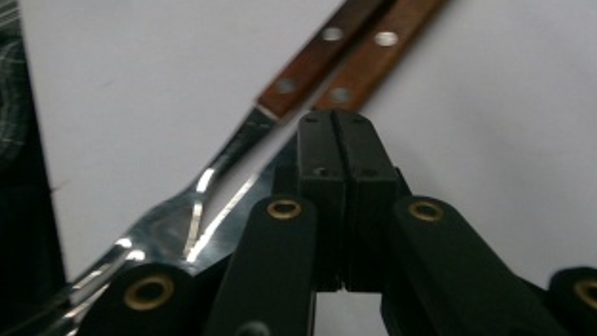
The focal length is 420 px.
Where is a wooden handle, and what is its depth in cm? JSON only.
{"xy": [288, 90], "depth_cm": 14.4}
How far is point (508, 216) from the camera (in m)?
0.124
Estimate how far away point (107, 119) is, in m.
0.165
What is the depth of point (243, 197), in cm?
13.9
